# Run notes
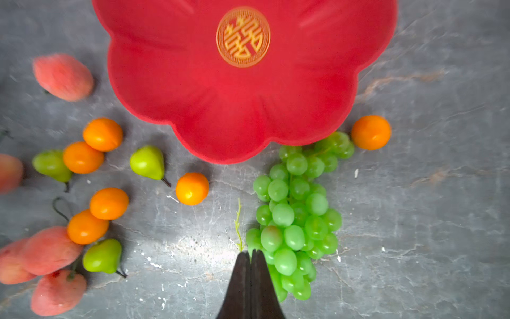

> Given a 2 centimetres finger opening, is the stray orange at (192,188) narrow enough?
no
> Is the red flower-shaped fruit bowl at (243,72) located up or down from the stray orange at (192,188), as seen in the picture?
up
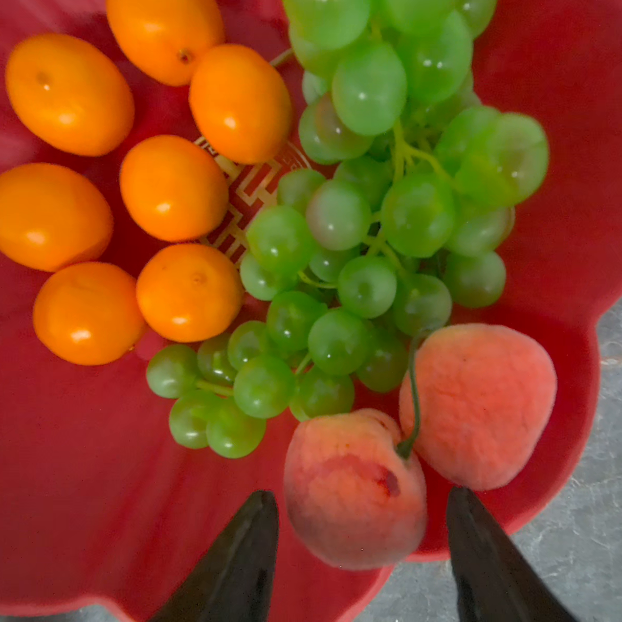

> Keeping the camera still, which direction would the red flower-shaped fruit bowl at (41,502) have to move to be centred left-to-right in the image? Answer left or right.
right
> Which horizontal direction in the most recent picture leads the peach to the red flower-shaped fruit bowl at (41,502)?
left
